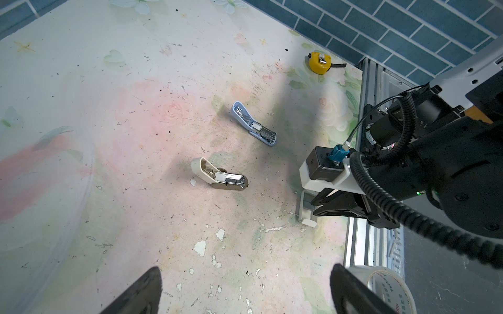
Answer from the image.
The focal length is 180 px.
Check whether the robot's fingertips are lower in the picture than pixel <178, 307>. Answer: No.
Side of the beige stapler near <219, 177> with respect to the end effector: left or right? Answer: Left.
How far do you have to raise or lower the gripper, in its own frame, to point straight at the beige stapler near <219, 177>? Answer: Down: 5.7 centimetres.
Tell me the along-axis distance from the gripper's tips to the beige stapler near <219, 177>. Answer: Approximately 20.6 centimetres.
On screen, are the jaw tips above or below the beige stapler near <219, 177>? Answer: Below.
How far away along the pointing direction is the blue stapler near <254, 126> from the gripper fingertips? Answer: Approximately 29.5 centimetres.
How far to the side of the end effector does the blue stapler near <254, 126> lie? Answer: Right: 2.4 centimetres.
